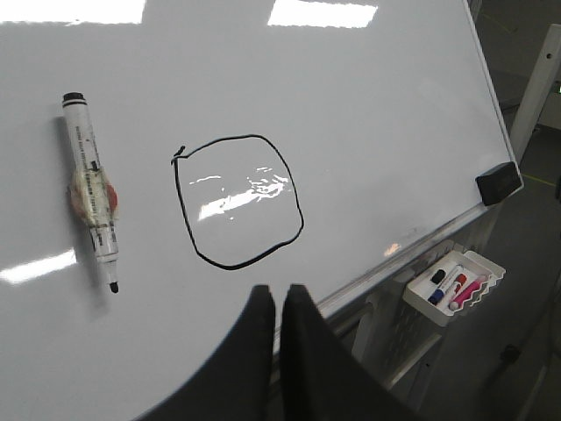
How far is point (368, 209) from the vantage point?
1.745ft

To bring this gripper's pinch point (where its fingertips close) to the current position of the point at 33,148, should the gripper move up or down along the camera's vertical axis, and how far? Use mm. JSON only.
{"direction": "up", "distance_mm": 63}

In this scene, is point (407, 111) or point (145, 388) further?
point (407, 111)

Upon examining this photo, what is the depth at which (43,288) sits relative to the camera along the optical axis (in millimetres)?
279

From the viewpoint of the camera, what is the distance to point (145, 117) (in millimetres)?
349

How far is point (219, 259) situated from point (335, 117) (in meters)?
0.238

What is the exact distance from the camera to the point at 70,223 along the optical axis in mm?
297

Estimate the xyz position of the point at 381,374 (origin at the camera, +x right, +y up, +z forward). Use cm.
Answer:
(20.6, -37.3, 89.3)

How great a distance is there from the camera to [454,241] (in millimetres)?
914

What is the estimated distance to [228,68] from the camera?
417 mm

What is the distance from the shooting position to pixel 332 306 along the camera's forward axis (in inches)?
17.82

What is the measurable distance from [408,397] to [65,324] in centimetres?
125.6

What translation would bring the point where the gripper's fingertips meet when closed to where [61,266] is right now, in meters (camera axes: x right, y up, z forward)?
(-0.145, -0.015, 0.172)

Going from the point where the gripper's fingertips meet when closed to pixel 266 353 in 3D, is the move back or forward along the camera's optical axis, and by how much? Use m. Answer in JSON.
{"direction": "back", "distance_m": 0.037}

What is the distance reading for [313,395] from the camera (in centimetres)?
6.7

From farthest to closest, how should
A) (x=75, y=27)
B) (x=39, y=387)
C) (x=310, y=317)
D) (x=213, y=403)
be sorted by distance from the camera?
(x=75, y=27)
(x=39, y=387)
(x=310, y=317)
(x=213, y=403)

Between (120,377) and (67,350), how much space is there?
0.138ft

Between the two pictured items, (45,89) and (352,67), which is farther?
(352,67)

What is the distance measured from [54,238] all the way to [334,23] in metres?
0.411

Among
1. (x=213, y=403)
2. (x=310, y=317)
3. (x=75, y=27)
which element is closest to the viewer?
(x=213, y=403)

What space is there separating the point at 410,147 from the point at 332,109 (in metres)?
0.169

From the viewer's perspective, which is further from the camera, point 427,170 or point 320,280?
point 427,170

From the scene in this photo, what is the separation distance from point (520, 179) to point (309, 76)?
565 millimetres

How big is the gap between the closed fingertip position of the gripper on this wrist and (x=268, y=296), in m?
0.013

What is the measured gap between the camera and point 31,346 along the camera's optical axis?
10.61 inches

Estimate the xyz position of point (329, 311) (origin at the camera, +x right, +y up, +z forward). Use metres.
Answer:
(0.050, -0.123, 0.447)

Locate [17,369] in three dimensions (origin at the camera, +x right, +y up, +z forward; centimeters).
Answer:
(-15.9, -10.6, 26.2)
